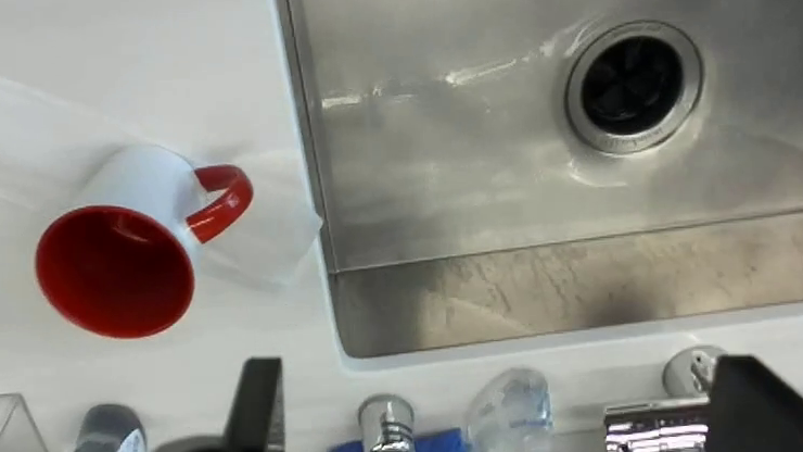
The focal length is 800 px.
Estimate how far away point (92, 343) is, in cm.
60.3
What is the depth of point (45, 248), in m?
0.44
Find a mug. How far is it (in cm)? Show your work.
Pixel: (126, 238)
Endpoints: (81, 326), (183, 158)
Size in the image = sqrt((183 - 81)^2 + (326 - 158)^2) = 197 px
True size: about 12.7 cm
Distance from the camera = focal length * true size / size in the image = 800 * 12.7 / 197 = 51.6 cm
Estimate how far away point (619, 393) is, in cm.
65.7
